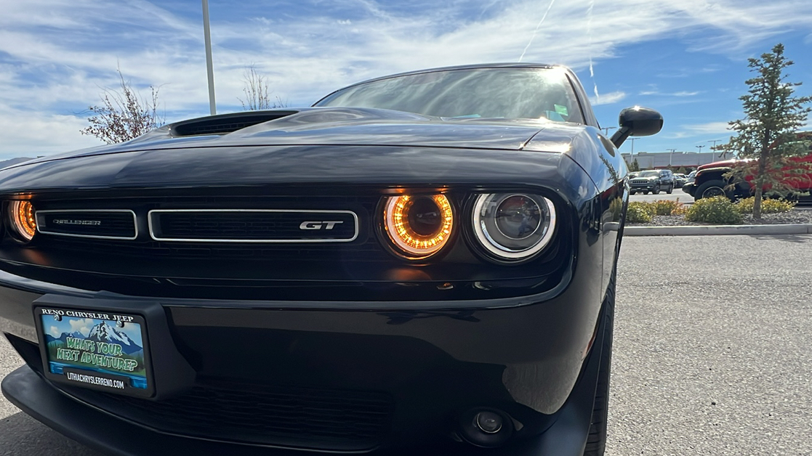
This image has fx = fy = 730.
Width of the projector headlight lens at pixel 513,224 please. about 0.18 metres
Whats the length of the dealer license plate about 0.32 metres
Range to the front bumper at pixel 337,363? about 1.74 metres
